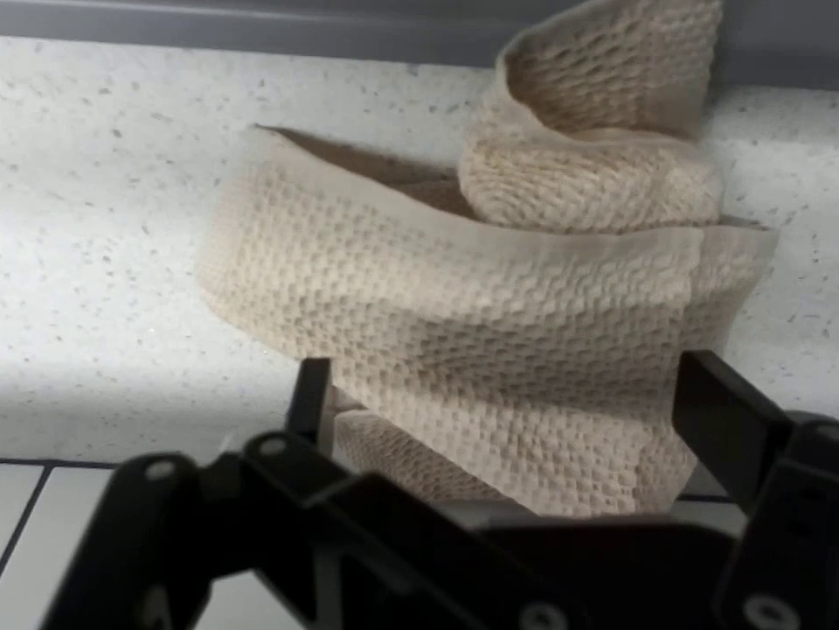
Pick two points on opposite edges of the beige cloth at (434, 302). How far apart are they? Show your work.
Real size ~ 15.0 cm
Endpoints: (268, 344), (744, 226)
Size in pixels = sqrt((744 - 268)**2 + (344 - 226)**2) = 490 px
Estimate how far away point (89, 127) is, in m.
0.203
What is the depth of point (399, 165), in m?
0.205
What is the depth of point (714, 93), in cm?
18.3
